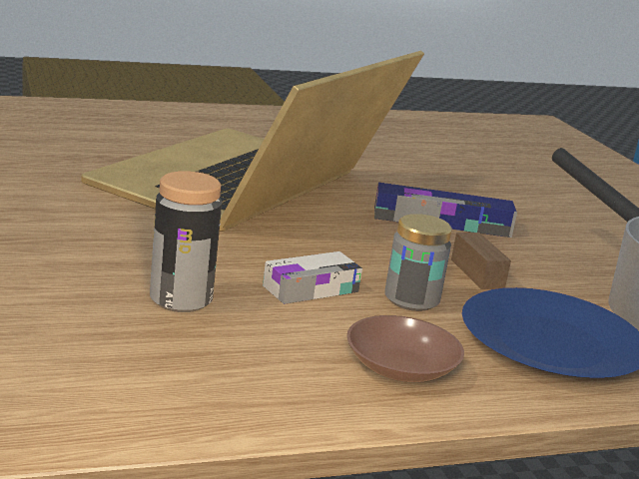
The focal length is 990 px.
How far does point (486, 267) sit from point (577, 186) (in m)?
0.50

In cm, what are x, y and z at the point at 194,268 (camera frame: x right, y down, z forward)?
(-12.6, 3.0, 99.6)

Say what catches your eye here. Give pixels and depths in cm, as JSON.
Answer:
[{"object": "block", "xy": [480, 260], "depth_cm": 116.7}]

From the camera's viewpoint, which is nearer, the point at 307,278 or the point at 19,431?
the point at 19,431

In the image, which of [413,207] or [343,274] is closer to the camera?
[343,274]

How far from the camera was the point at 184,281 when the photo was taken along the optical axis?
3.276 feet

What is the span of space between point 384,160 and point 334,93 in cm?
38.6

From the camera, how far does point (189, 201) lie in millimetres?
968

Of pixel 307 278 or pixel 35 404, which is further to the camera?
pixel 307 278

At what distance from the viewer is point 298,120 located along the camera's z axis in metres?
1.17

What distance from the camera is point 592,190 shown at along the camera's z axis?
4.119ft

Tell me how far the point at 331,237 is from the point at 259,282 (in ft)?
0.59

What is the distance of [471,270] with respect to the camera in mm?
1188

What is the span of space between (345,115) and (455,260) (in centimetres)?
24.4

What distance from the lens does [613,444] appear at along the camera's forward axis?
3.062 feet

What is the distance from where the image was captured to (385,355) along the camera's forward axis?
98.0 centimetres

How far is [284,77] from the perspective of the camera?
5699 millimetres

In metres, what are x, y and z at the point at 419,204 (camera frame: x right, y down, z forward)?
(0.134, -0.047, 1.325)
